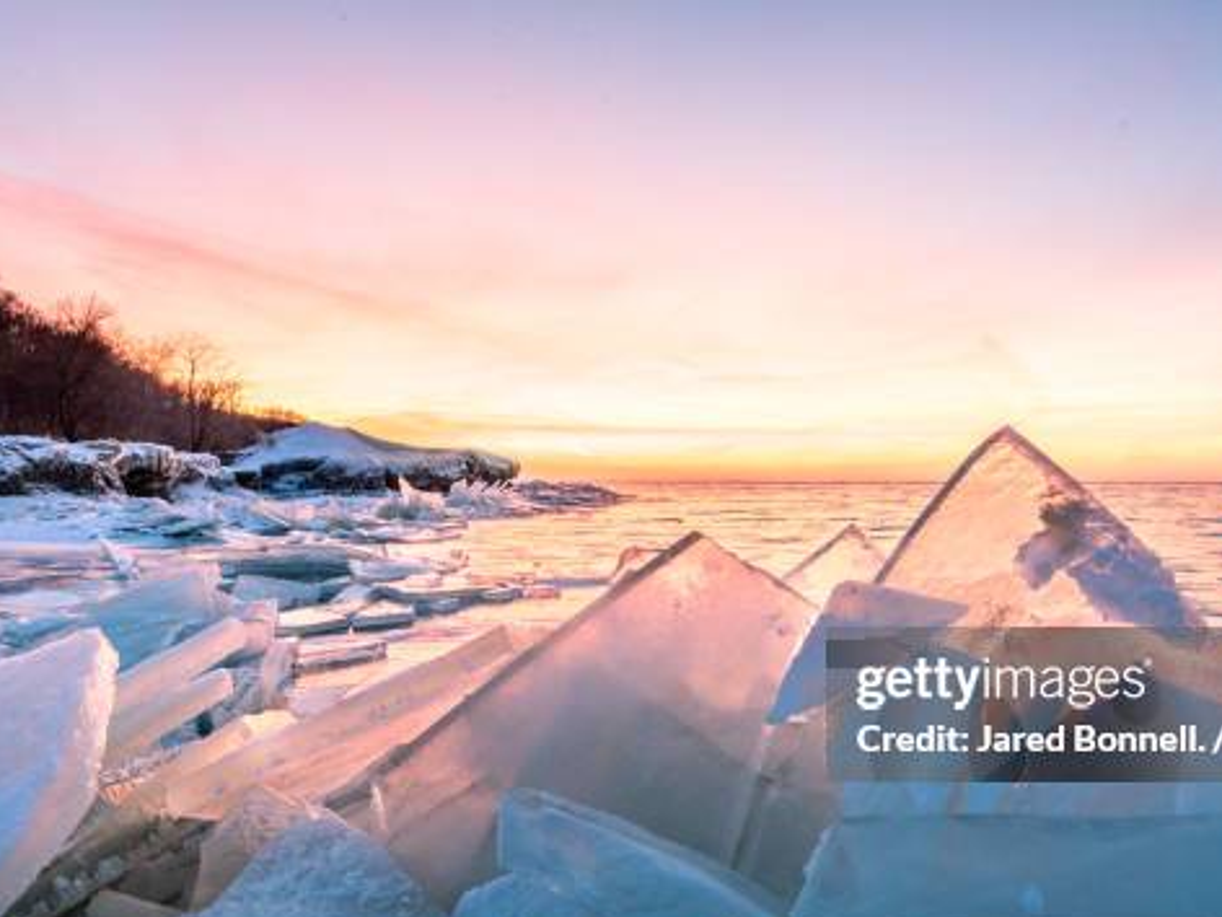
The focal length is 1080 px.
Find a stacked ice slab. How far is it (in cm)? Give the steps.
Pixel: (607, 718)
Edges: (389, 837), (809, 610)
Size in pixels = √((809 - 389)² + (837 - 610)²) = 477 px
Real size ≈ 71.1 cm
Distance = focal length × real size / size in pixels = 1080 × 71.1 / 477 = 161.0 cm
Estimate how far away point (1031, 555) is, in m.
1.535
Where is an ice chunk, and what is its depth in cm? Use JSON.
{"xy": [1083, 869], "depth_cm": 111.9}
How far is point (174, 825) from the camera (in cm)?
177.6
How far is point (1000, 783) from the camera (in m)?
1.287
